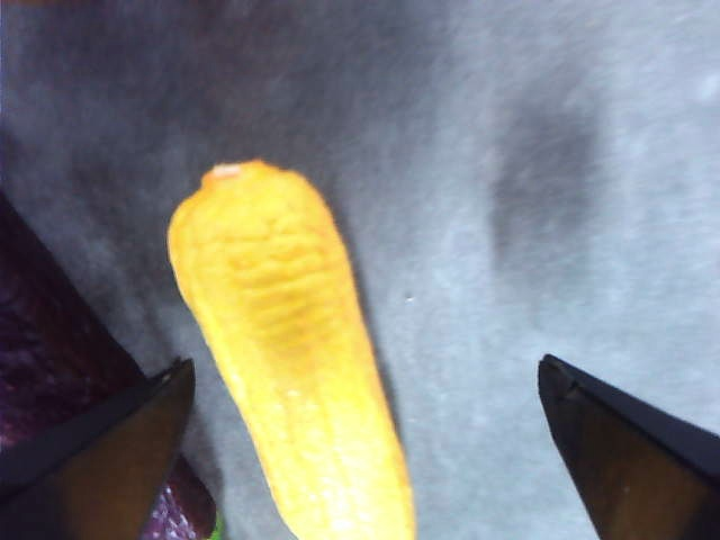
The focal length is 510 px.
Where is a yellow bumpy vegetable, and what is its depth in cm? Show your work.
Position in the image: (263, 275)
Endpoints: (224, 377), (368, 337)
Size in the image = √((368 - 224)² + (377 - 337)²) = 149 px
Actual size ≈ 3.8 cm
Depth = focal length · actual size / size in the image = 510 · 3.8 / 149 = 13.0 cm
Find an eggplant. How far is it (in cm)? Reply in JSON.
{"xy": [63, 365], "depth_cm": 12.3}
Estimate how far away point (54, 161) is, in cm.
14.4
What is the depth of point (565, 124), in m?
0.168
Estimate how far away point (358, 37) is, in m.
0.154
